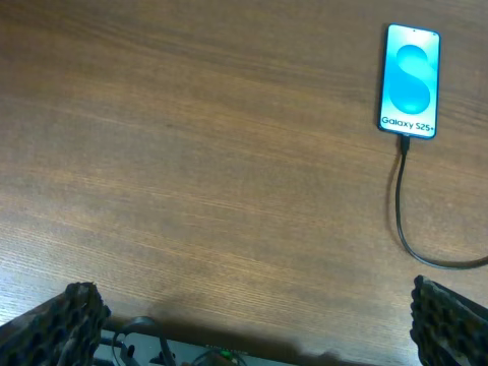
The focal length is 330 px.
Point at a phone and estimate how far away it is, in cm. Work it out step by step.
Location: (413, 50)
Edge pixels: (383, 79), (437, 84)
Apparent size = sqrt((437 - 383)^2 + (84 - 79)^2) = 54 px
Actual size: about 7.2 cm
Depth = focal length * actual size / apparent size = 330 * 7.2 / 54 = 44.0 cm
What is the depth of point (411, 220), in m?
0.398
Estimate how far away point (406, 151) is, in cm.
41.4
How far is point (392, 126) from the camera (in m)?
0.414
